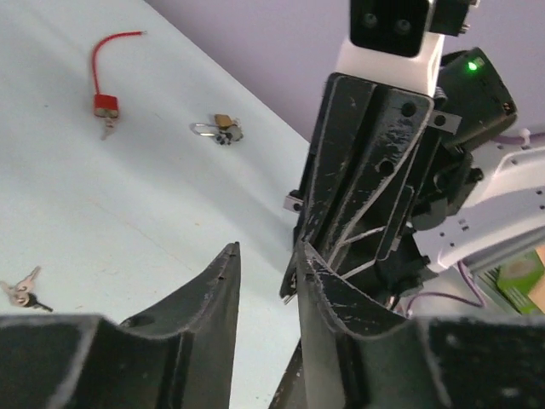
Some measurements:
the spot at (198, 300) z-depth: 9 cm
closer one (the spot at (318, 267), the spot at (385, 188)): The spot at (318, 267)
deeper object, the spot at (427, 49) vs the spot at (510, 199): The spot at (510, 199)
